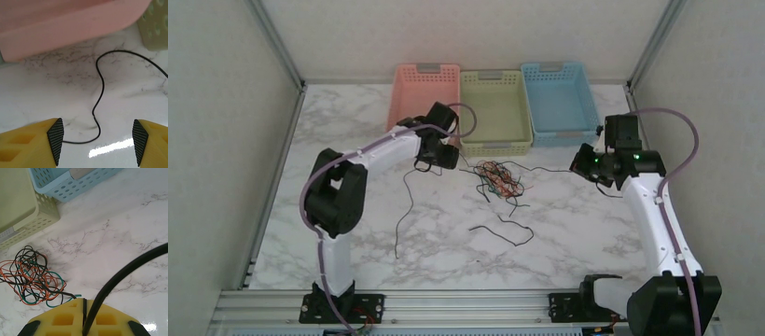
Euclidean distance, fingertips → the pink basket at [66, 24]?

6.9 centimeters

